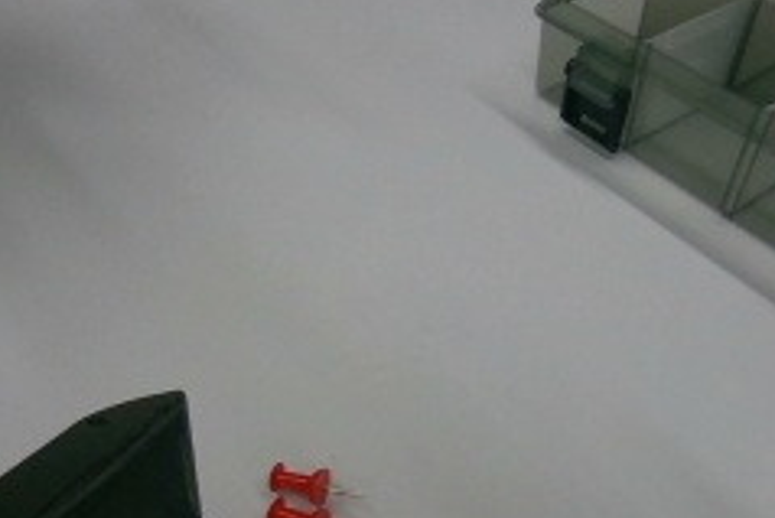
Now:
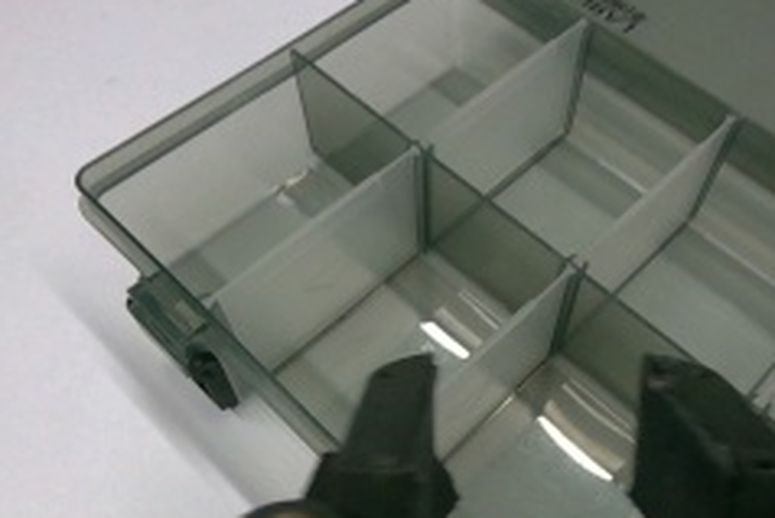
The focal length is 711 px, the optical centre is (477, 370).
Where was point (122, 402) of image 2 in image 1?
[532, 150]
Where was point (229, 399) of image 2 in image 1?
[617, 142]
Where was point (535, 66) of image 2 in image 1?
out of view
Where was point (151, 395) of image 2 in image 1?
[552, 149]
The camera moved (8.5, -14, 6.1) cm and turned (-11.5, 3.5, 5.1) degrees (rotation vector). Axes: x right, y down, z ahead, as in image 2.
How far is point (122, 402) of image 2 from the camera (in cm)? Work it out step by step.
Same point in image 1: (532, 150)
Lens distortion: small
With the camera's turn undone = (532, 150) rotated by (11.5, -3.5, -5.1) degrees = (463, -21)
Parallax in y = -21 - 402 = -423 px
Pixels from centre = -21 - 370 = -391 px
Depth = (focal length · move down - pixels from centre · move ahead) / parallax = (711 · (-14) - (-391) · 6.1) / (-423) = (-9954 - (-2385.1)) / (-423) = -7568.9 / (-423) = 17.9 cm
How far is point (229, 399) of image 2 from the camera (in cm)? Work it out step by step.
Same point in image 1: (617, 142)
Lens distortion: small
With the camera's turn undone = (617, 142) rotated by (11.5, -3.5, -5.1) degrees = (554, -36)
Parallax in y = -36 - 399 = -435 px
Pixels from centre = -36 - 370 = -406 px
Depth = (focal length · move down - pixels from centre · move ahead) / parallax = (711 · (-14) - (-406) · 6.1) / (-435) = (-9954 - (-2476.6)) / (-435) = -7477.4 / (-435) = 17.2 cm
